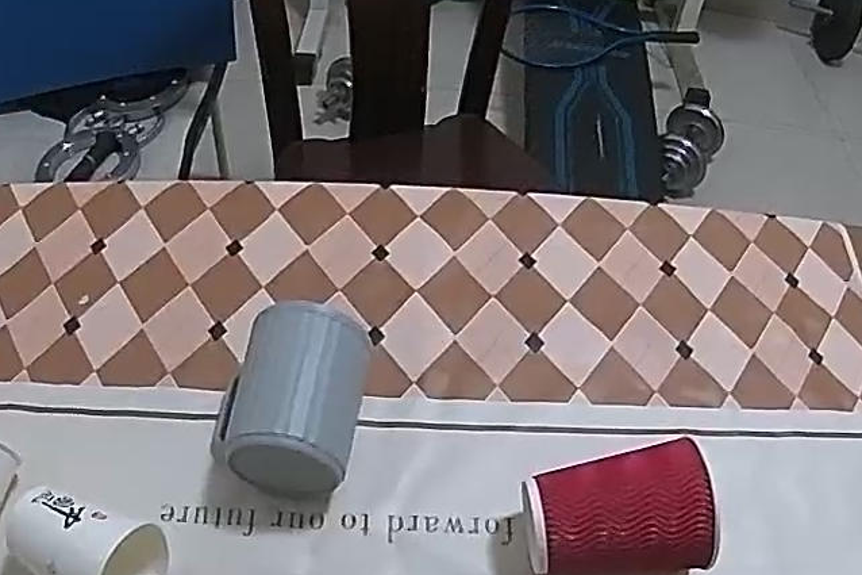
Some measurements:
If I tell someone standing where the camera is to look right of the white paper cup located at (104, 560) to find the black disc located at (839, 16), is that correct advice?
yes

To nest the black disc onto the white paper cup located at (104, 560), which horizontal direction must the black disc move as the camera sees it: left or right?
left

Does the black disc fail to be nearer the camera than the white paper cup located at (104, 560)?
yes

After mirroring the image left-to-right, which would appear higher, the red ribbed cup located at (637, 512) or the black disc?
the black disc

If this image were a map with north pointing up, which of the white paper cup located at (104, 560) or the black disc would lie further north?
the black disc

